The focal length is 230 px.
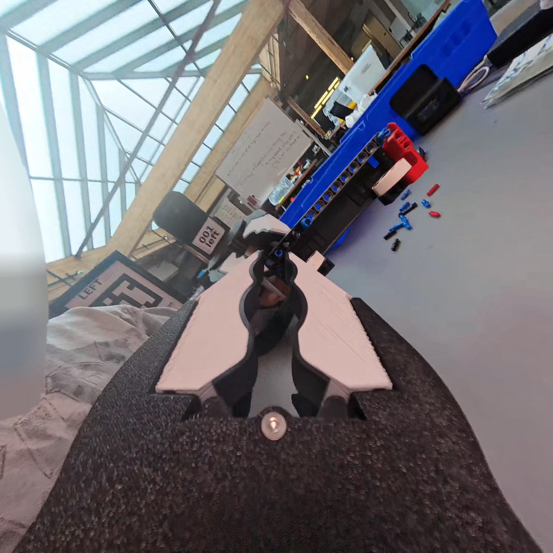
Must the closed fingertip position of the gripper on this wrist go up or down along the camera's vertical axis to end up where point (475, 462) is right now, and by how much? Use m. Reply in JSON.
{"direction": "down", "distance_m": 0.054}

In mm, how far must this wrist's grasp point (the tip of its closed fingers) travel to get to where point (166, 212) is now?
170

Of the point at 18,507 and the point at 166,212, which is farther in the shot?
the point at 166,212

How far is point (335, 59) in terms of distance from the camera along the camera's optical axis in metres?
4.535

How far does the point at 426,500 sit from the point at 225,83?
6254 millimetres

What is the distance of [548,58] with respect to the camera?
0.239 metres

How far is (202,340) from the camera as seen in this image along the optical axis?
0.251 feet

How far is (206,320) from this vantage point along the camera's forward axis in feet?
0.278

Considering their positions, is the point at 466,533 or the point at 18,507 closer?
the point at 466,533

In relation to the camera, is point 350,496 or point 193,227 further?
point 193,227

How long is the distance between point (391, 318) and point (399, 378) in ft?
0.499

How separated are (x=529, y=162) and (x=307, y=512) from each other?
0.286 m

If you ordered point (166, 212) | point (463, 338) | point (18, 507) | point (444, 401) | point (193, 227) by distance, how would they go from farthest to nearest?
point (193, 227) → point (166, 212) → point (18, 507) → point (463, 338) → point (444, 401)

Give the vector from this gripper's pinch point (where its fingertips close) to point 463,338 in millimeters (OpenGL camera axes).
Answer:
(115, -53, 10)

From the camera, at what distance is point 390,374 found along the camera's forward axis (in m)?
0.067

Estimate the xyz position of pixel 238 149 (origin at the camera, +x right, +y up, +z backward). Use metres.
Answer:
(-0.391, 1.291, -2.361)

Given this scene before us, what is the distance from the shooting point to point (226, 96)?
4817mm

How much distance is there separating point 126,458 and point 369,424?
0.051 m

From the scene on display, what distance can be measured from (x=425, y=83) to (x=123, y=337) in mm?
673

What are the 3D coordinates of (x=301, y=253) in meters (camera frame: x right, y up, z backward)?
(0.016, 0.015, -0.152)

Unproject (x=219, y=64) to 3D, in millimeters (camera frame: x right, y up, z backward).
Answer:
(-1145, 4241, -4645)

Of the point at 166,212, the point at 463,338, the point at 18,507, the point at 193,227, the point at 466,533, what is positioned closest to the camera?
the point at 466,533

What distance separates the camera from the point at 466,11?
1.433 ft

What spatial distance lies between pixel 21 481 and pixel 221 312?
0.768ft

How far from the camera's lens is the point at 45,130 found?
4899 mm

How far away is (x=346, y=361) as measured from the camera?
7.1 cm

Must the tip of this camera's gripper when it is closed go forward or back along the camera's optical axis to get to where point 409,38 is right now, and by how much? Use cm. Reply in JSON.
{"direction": "forward", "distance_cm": 451.8}
